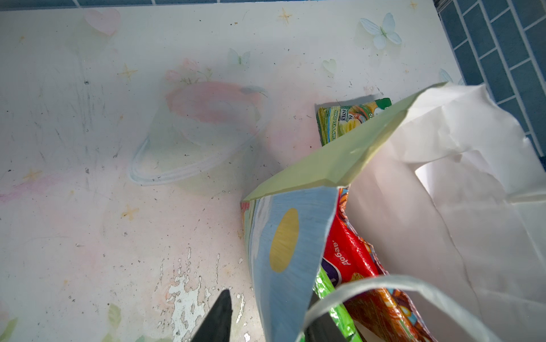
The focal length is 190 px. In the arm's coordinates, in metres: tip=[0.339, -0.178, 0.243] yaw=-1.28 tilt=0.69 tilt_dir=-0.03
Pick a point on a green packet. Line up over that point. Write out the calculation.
Green packet: at (338, 119)
Spot straight below the gripper: (266, 292)
Gap right in the picture ≈ 0.188 m
Gap up in the picture ≈ 0.205 m
Picture right, in the arm's axes = (cos(yaw), sin(yaw)) = (cos(-1.28), sin(-1.28)) = (0.287, -0.958)
Picture up, in the arm's axes = (-sin(yaw), cos(yaw)) = (0.958, 0.287)
Move = gap right × picture right + gap up × picture up = 0.188 × (0.287, -0.958) + 0.205 × (0.958, 0.287) = (0.250, -0.121) m
Target = tip + move = (0.339, -0.178) + (0.250, -0.121) = (0.589, -0.299) m
Distance to move = √(0.250² + (-0.121)²) = 0.278 m
Lined up before moving (within 0.02 m)? 0.278 ≥ 0.02, so no
